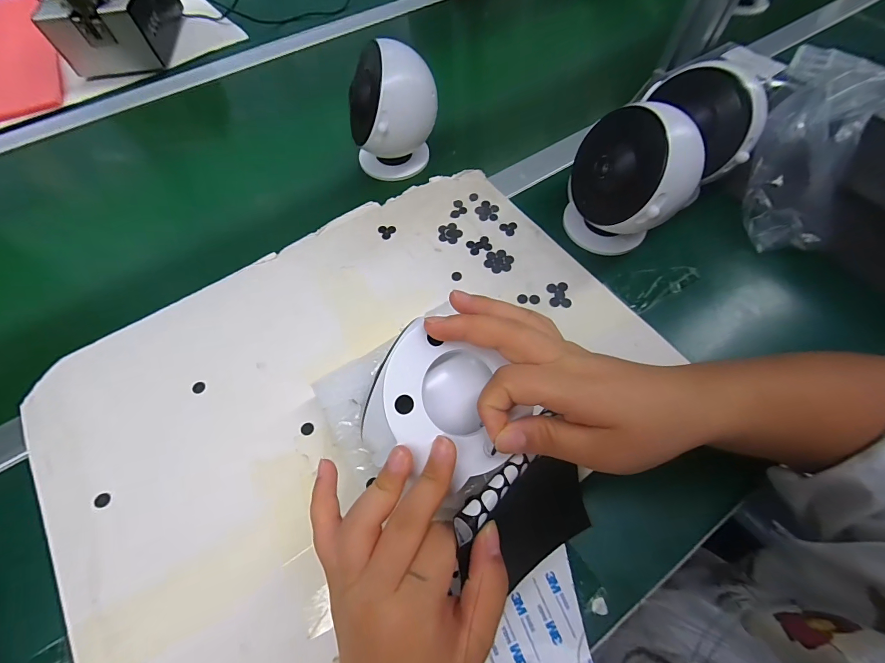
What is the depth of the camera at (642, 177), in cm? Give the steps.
Edges: (629, 104), (629, 251)
Physical size ~ 13.9 cm
Size in the image = 251 - 104 = 147 px
Focal length ~ 380 px
Distance = focal length * physical size / size in the image = 380 * 13.9 / 147 = 35.9 cm
